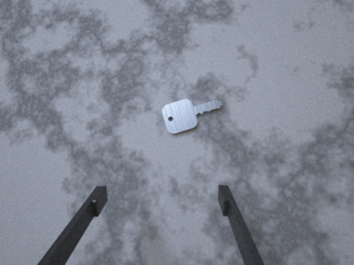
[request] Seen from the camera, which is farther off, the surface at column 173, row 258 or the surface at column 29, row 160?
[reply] The surface at column 29, row 160.
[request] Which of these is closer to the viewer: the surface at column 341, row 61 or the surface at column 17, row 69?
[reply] The surface at column 341, row 61.
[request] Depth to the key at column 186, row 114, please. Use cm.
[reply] Approx. 15.9 cm.
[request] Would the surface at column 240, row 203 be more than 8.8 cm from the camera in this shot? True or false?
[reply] True.
